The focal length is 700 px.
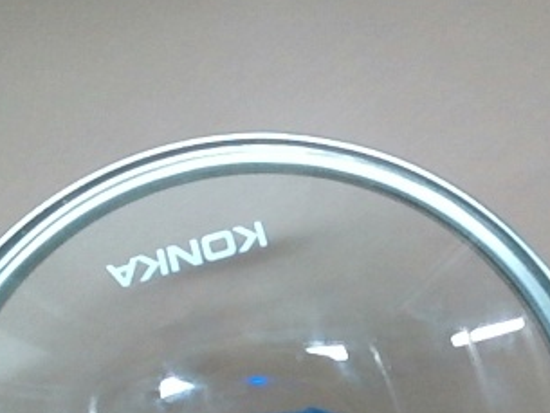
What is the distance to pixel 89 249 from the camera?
26.2 cm

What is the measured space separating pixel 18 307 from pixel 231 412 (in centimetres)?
8.8

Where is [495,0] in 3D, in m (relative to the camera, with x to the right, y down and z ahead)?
(0.101, -0.093, 0.326)

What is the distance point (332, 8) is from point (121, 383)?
187 millimetres

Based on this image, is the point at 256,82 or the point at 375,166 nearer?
the point at 375,166

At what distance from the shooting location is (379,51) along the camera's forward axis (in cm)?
32.3

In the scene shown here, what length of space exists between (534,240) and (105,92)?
204mm

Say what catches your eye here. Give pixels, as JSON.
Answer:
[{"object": "lid", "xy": [289, 312]}]

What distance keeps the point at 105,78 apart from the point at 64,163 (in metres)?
0.04

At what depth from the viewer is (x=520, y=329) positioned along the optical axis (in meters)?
0.25

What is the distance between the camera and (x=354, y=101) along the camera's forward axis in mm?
321

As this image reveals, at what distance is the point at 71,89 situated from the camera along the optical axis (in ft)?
1.05

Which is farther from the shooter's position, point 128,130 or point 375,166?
point 128,130

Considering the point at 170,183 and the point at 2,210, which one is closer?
the point at 170,183

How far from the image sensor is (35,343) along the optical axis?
265 mm

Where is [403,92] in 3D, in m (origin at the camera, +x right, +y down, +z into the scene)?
(0.058, -0.051, 0.322)

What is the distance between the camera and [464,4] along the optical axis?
325mm

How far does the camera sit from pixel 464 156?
31.9 centimetres
